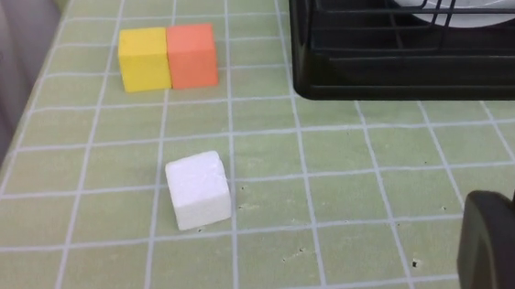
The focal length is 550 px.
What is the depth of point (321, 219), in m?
0.362
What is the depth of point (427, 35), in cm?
49.0
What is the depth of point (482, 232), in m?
0.098
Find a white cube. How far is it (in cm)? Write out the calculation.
Pixel: (198, 188)
Opposite edges: (190, 156), (207, 224)
Apparent size = sqrt((207 - 190)^2 + (224 - 156)^2) = 70 px
Actual size: about 4.5 cm
Depth = focal length * actual size / apparent size = 550 * 4.5 / 70 = 35.4 cm
